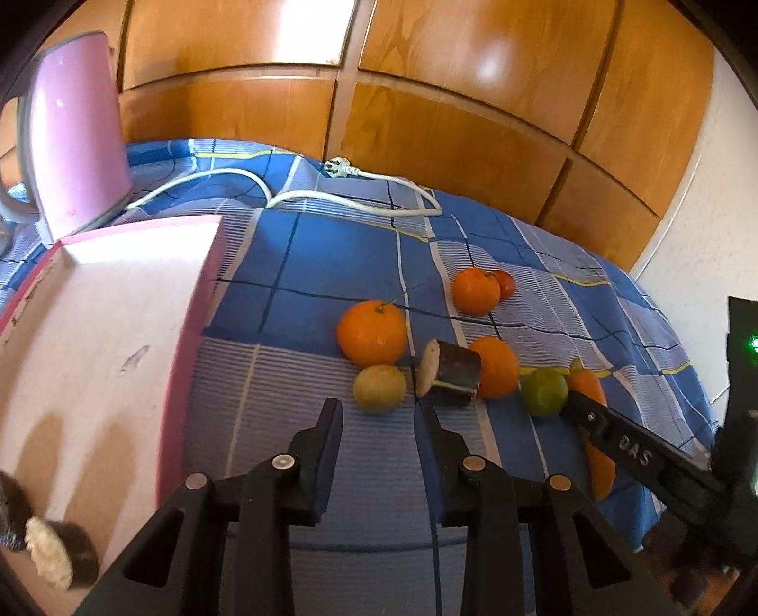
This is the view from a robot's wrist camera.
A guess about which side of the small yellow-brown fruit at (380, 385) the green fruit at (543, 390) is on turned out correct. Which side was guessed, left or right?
right

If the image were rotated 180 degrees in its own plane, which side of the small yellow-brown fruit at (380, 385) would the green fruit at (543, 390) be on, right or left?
left

